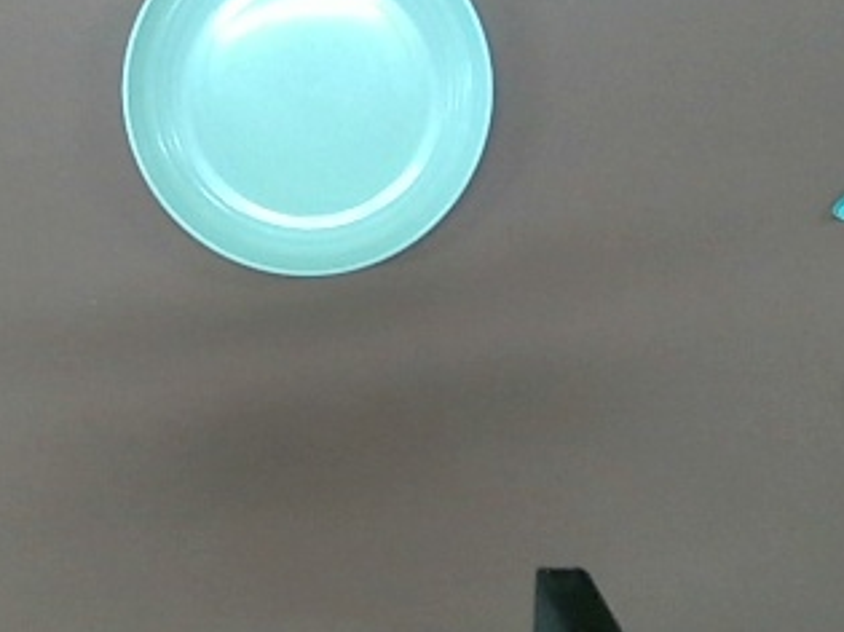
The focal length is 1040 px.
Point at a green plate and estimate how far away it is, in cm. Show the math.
Pixel: (309, 65)
Edges: (124, 89), (491, 89)
Size in the image = 491 - 124 = 367 px
Physical size: about 19.6 cm
Distance from the camera = focal length * physical size / size in the image = 1040 * 19.6 / 367 = 55.5 cm
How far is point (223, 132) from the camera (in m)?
0.572
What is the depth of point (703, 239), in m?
0.582
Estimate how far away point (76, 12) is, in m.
0.575
